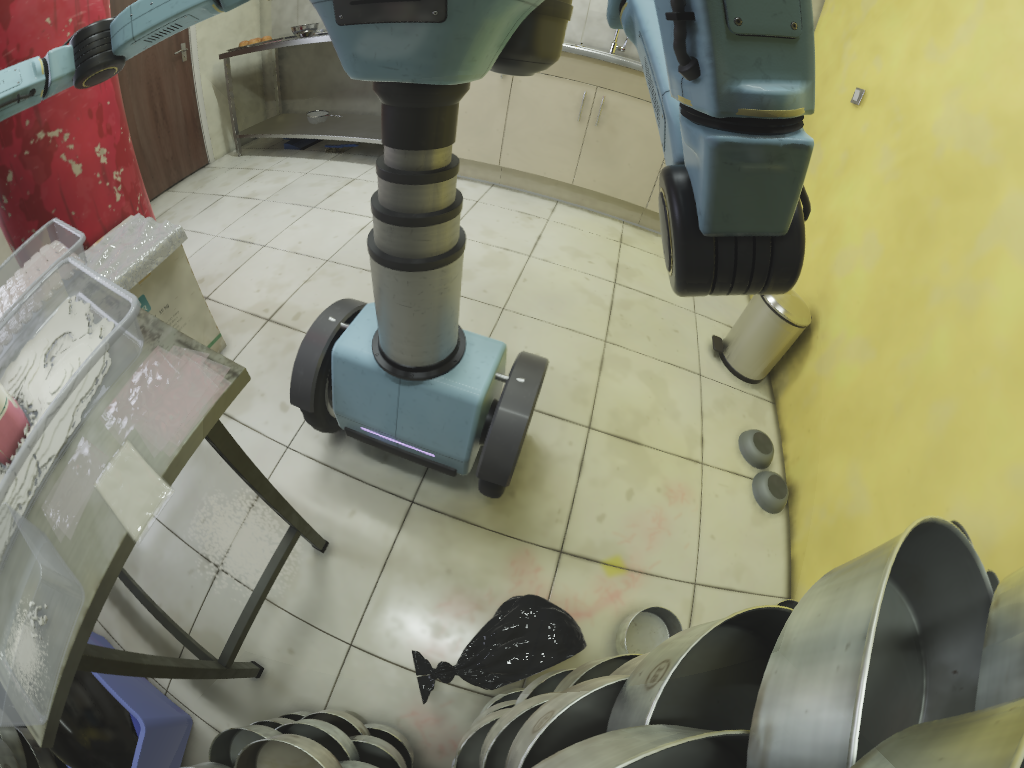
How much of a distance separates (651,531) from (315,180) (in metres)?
2.506

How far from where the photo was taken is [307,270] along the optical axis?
145.6 centimetres

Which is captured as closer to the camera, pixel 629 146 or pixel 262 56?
pixel 629 146

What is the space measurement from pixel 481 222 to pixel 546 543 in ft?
4.987

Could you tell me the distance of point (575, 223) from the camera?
198.1cm

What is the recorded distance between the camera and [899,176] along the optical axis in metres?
0.725

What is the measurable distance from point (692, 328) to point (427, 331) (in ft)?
4.288

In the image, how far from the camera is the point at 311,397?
31.22 inches

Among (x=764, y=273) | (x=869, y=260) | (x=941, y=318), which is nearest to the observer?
(x=764, y=273)

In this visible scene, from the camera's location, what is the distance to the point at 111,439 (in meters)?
0.234

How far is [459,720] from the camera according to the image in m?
0.643

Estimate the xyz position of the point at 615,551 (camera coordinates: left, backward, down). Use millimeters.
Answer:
(-272, -951, 440)

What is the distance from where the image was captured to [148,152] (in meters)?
1.575

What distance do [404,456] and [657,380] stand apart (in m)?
0.920

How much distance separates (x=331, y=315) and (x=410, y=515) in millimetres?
524

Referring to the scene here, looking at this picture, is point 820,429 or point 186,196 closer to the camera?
point 820,429

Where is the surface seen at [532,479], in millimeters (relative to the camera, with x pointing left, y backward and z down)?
(-56, -1052, 260)

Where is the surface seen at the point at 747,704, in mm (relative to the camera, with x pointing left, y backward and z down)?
(-184, -196, 250)

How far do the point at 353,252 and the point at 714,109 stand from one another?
1695mm

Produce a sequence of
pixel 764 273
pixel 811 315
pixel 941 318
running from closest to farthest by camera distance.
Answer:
pixel 764 273 → pixel 941 318 → pixel 811 315

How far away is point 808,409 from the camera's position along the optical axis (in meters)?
1.144

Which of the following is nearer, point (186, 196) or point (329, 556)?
point (329, 556)

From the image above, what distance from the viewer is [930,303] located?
61.9 centimetres
